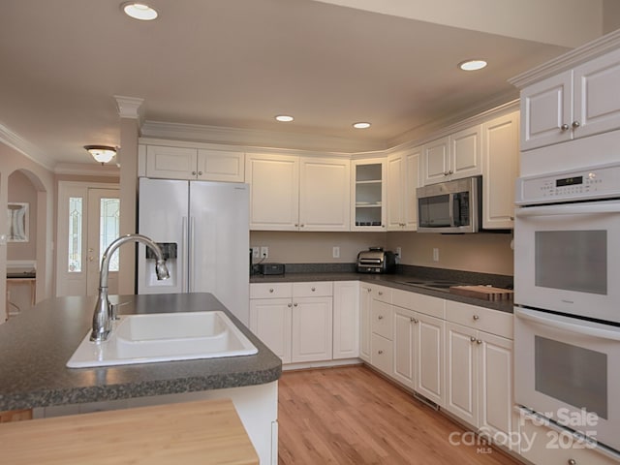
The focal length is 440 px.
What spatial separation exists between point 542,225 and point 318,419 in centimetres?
189

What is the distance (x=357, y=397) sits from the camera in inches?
133

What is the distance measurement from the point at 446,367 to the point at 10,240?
22.4 ft

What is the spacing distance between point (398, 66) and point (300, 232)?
2262mm

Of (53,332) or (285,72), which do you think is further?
(285,72)

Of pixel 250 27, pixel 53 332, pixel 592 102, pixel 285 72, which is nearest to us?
pixel 53 332

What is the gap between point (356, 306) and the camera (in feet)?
13.6

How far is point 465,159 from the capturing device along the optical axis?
313cm

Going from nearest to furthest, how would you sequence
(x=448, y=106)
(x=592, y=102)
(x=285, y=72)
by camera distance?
(x=592, y=102)
(x=285, y=72)
(x=448, y=106)

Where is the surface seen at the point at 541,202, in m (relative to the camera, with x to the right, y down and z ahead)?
(1.12, -0.14, 2.12)

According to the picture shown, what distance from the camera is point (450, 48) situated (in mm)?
2457

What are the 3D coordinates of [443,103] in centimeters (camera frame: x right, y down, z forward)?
(106, -103, 349)

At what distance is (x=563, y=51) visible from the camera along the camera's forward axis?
98.3 inches

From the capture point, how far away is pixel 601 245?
1831mm

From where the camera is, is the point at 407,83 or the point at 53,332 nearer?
the point at 53,332

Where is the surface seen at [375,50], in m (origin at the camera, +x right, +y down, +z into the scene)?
(0.37, -1.04, 2.49)

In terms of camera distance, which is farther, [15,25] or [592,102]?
[15,25]

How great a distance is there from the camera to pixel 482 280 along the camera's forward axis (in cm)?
342

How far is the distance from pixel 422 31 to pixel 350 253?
2.87 m

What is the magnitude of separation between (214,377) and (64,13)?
1992mm

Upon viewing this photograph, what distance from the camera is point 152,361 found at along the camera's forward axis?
1.22 meters

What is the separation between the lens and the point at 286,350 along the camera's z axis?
3.97 meters

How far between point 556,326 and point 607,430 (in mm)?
441
